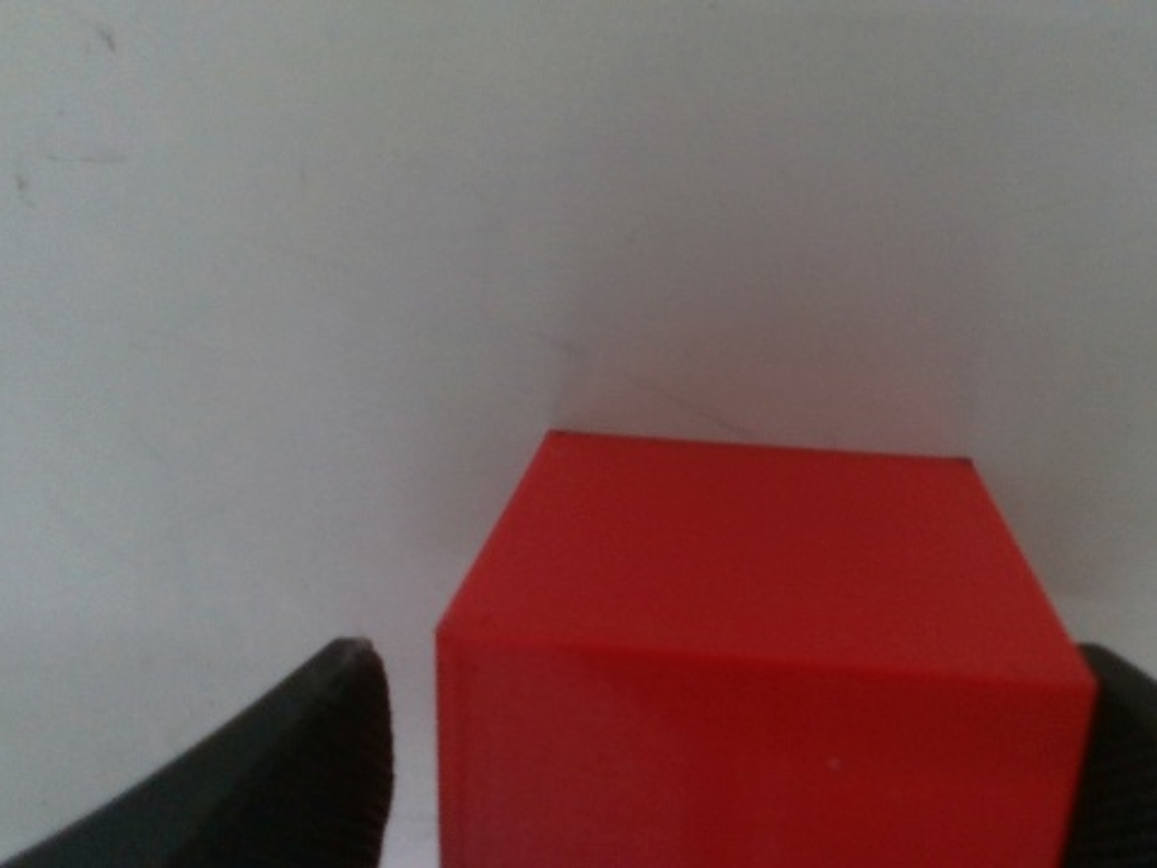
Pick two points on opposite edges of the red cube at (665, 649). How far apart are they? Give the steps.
Physical span ≈ 5.6 cm
Opposite edges: (437, 649), (1073, 649)
Span in the image = 1073 − 437 = 636 px
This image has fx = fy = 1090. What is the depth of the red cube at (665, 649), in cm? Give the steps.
Distance from the camera = focal length × physical span ÷ span in the image = 1090 × 5.6 ÷ 636 = 9.6 cm
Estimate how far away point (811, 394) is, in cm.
13.1
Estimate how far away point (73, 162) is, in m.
0.130
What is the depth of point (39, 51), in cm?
12.6
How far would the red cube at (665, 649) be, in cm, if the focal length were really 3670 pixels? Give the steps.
Distance from the camera = focal length × physical span ÷ span in the image = 3670 × 5.6 ÷ 636 = 32.3 cm
